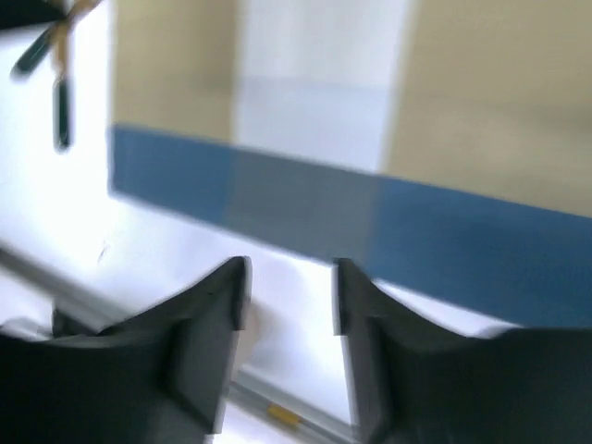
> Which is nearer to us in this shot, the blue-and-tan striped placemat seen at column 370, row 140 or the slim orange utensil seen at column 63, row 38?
It looks like the blue-and-tan striped placemat is nearer.
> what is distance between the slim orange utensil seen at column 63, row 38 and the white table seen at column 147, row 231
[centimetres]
My estimate is 23.0 centimetres.
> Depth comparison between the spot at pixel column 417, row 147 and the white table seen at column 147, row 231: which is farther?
The farther one is the white table seen at column 147, row 231.
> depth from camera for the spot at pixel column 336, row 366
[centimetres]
That's 34.6 centimetres.
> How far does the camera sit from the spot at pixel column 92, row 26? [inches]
Close to 14.6 inches.
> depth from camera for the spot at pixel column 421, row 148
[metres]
Estimated at 0.261 metres.
